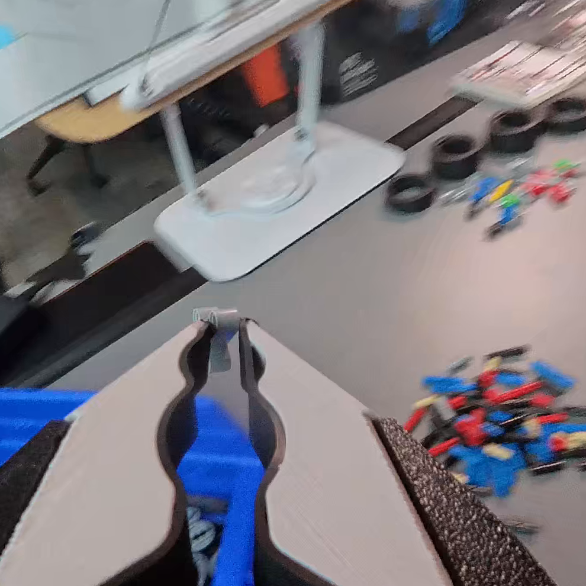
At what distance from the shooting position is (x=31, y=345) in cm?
43.4

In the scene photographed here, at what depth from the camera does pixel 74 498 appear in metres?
0.069

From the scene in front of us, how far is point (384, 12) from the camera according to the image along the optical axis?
583 mm

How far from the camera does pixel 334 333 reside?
0.369 m

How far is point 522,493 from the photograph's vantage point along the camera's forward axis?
0.259m
